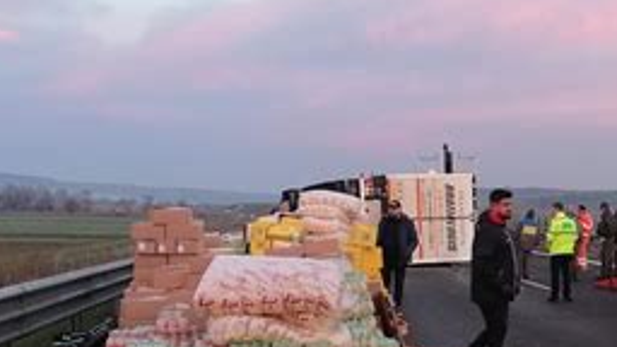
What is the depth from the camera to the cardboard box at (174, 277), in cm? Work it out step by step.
Edges: (154, 277), (189, 277)
Actual size across the line of sight: about 34.8 cm
Size in the image = 189 - 154 = 35 px
Focal length: about 1150 px
Distance = focal length * actual size / size in the image = 1150 * 34.8 / 35 = 1143.4 cm
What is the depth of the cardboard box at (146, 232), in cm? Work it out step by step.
Edges: (130, 231), (165, 231)
Actual size across the line of sight: about 39.1 cm
Size in the image = 165 - 130 = 35 px
Distance = focal length * actual size / size in the image = 1150 * 39.1 / 35 = 1284.7 cm
